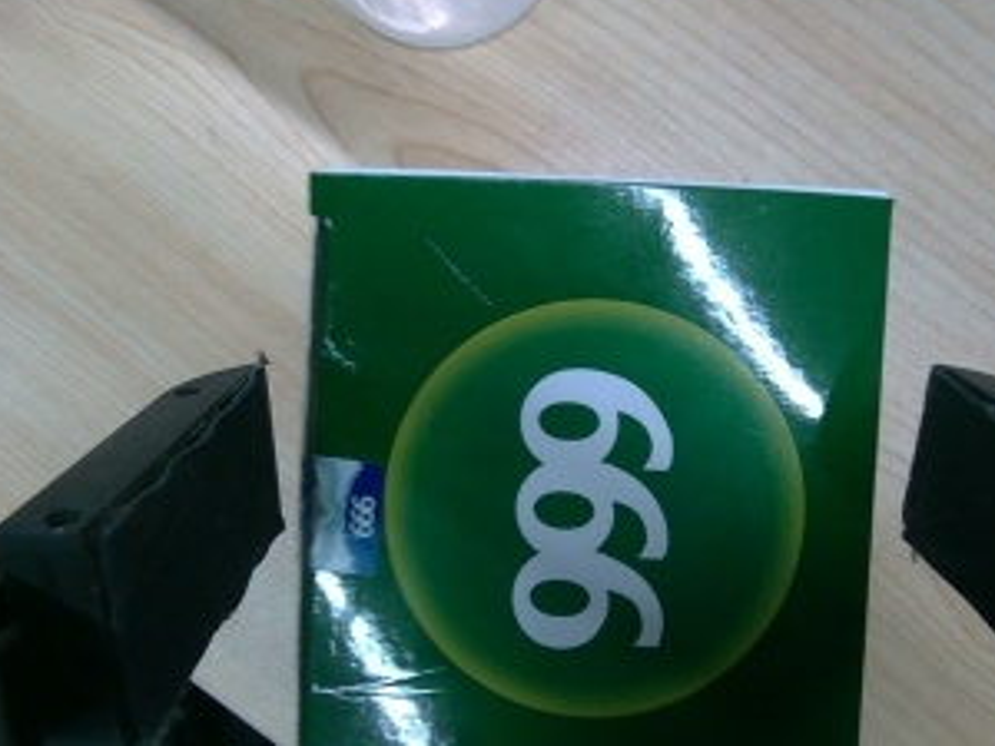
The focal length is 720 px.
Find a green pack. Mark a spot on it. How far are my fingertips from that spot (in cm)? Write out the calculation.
Where the fingertips would meet: at (583, 389), depth ≈ 11.2 cm
Green pack: at (592, 429), depth ≈ 9.2 cm
Forward = object depth - fingertip depth = 9.2 - 11.2 = -2.0 cm
Right of the fingertips ≈ 0.0 cm
Down from the fingertips ≈ 0.4 cm
Straight-line distance = √(forward² + right² + down²) = √((-2.0)² + 0.0² + 0.4²) = 2.0 cm
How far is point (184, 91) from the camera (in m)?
0.170
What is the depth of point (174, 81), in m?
0.170
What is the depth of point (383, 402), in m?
0.093
